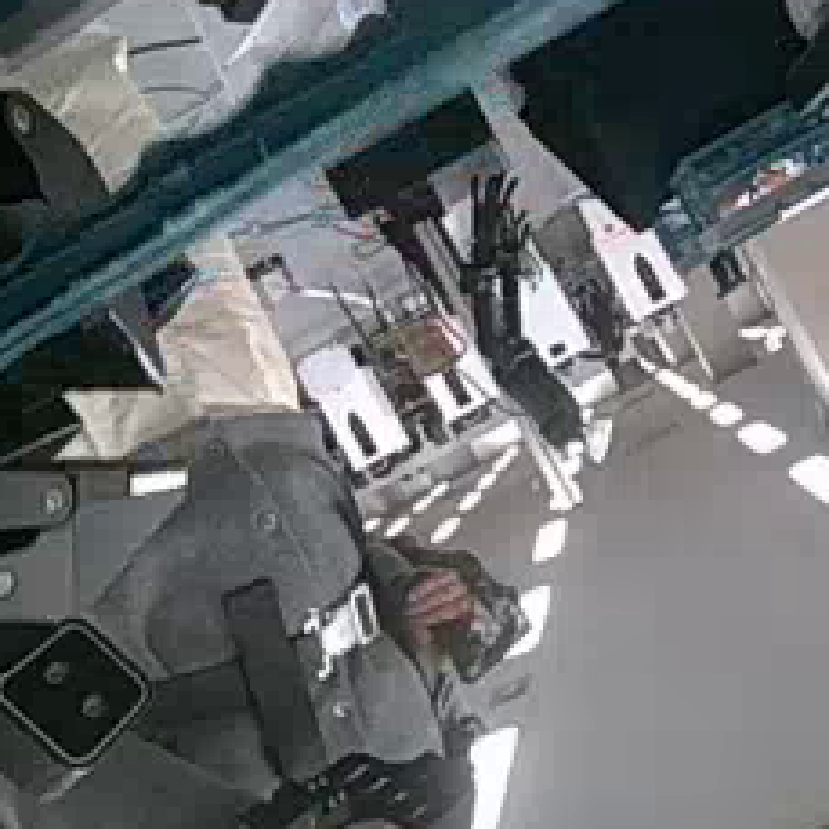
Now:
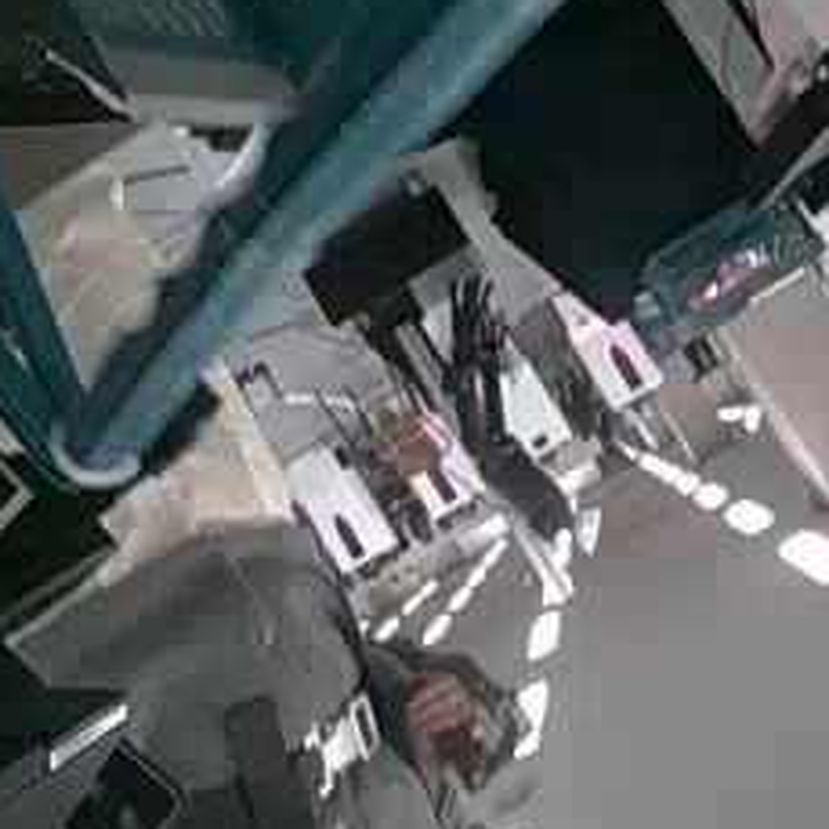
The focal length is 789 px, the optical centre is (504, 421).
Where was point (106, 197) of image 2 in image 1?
[110, 62]
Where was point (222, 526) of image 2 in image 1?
[225, 411]
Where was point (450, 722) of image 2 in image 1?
[449, 615]
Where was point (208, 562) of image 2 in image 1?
[210, 447]
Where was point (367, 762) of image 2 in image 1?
[365, 648]
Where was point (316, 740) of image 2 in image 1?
[316, 625]
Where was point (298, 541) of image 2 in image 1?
[301, 427]
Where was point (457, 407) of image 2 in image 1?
[474, 308]
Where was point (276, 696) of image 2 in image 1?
[278, 581]
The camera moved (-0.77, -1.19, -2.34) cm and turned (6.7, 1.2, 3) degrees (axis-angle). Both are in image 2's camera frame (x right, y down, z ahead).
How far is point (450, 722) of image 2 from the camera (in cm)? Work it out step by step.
Match in image 1: (449, 615)
Lens distortion: small
Without the rotation = (449, 615) rotated by (-6.7, -1.2, -3) degrees = (443, 720)
Disparity in x = 443 − 450 = -7 px, too small to triangulate
Depth by eye ≈ 97.9 cm
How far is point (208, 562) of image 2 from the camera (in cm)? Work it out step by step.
Match in image 1: (210, 447)
Lens distortion: small
Without the rotation = (210, 447) rotated by (-6.7, -1.2, -3) degrees = (192, 557)
Disparity in x = 192 − 208 = -16 px
Pixels from centre = 192 − 504 = -312 px
Depth = (focal length × move right − pixels from centre × move ahead) ÷ disparity = (789 × (-0.77) − (-312) × (-2.34)) ÷ (-16) = (-607.53 − 730.08) ÷ (-16) = -1337.61 ÷ (-16) = 83.6 cm
